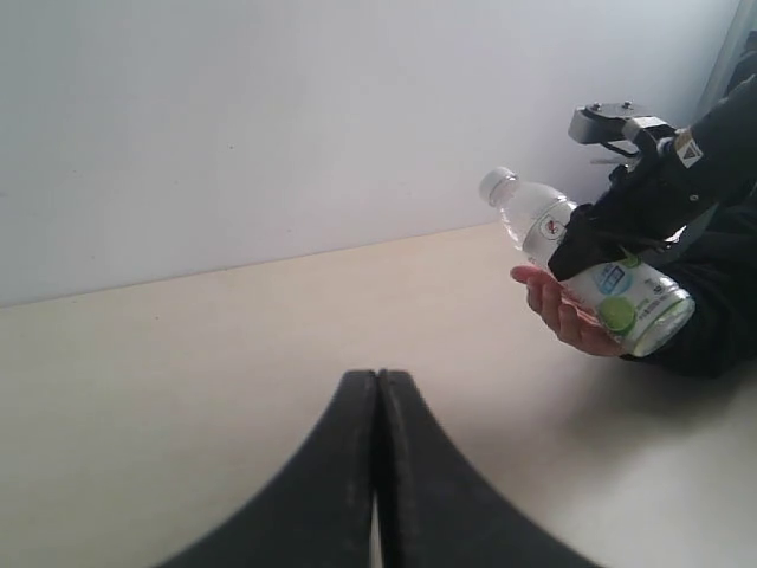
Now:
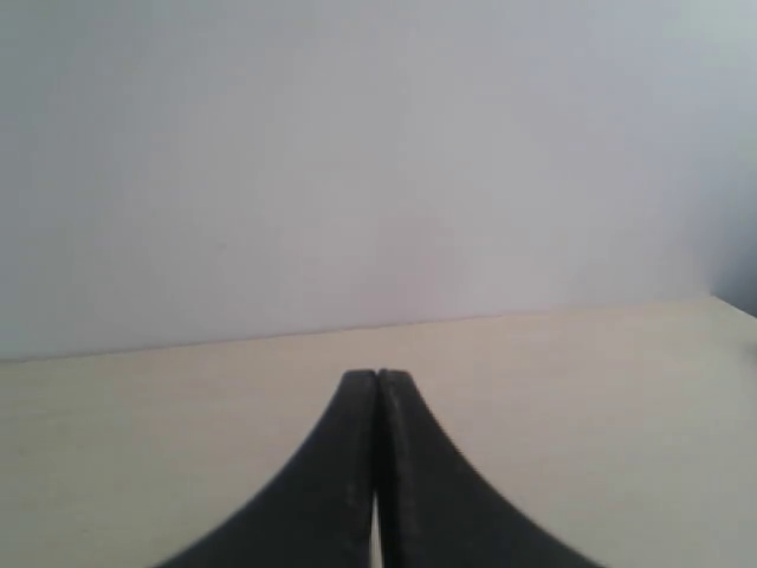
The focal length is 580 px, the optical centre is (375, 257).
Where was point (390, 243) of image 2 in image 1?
[229, 189]
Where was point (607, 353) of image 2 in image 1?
[452, 286]
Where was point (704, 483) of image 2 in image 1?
[534, 398]
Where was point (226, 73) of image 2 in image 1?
out of view
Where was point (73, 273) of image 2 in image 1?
out of view
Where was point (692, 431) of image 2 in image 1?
[525, 351]
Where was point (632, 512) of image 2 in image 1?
[471, 434]
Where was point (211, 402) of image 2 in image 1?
[24, 379]
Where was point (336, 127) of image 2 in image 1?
[151, 59]
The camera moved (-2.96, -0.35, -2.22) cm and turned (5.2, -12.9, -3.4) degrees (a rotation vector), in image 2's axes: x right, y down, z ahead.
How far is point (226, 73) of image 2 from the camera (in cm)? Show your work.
Match in image 1: out of view, so can't triangulate
Depth ≈ 57.9 cm
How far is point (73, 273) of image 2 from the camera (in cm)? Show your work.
Match in image 1: out of view, so can't triangulate
Depth ≈ 60.5 cm
